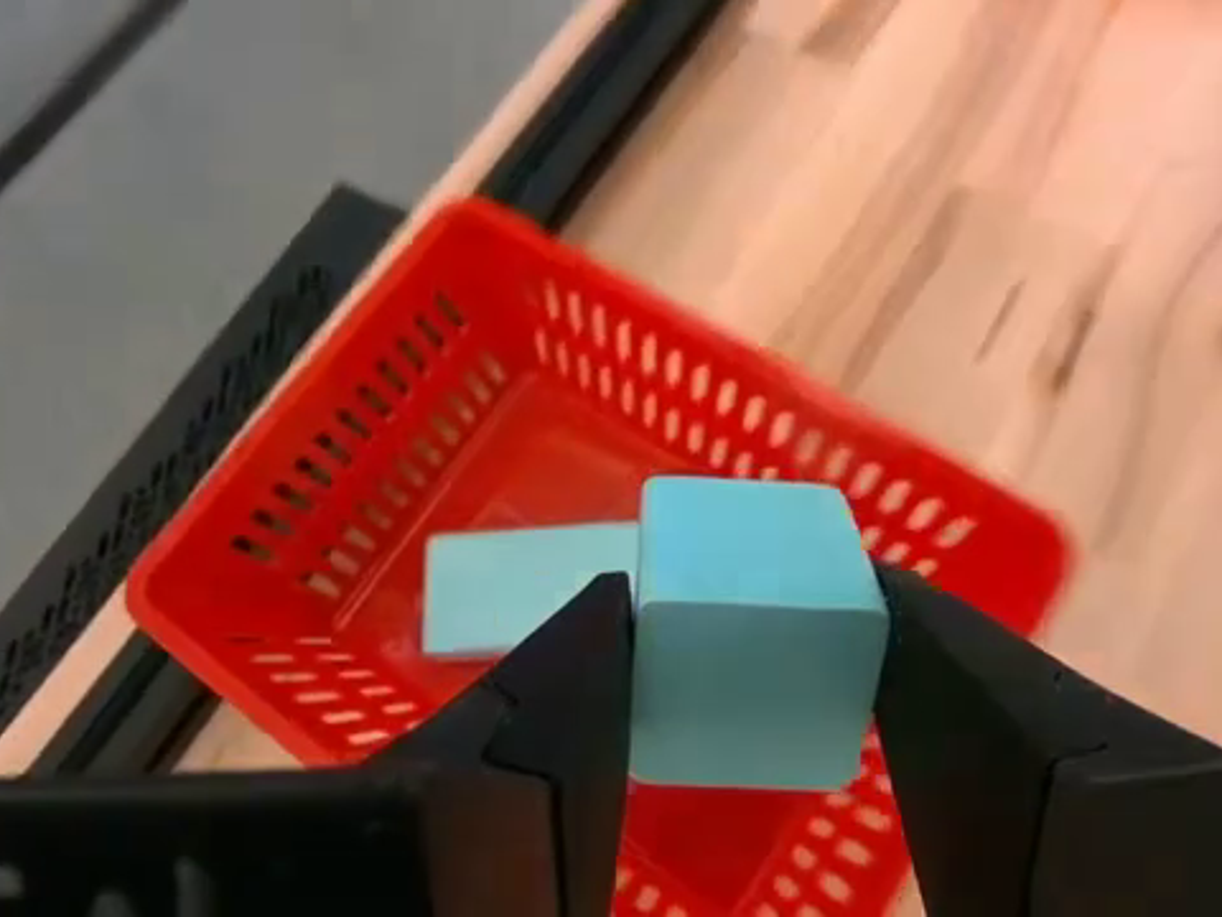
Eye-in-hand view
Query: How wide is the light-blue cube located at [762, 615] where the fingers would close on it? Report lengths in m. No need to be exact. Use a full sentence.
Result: A grasp on the light-blue cube located at [762, 615] requires a jaw opening of about 0.03 m.
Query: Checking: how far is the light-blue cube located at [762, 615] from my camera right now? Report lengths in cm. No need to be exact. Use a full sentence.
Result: The light-blue cube located at [762, 615] appears at a camera distance of 9 cm.
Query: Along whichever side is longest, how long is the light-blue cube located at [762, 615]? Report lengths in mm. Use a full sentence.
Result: Lengthwise, the light-blue cube located at [762, 615] comes in at around 39 mm.
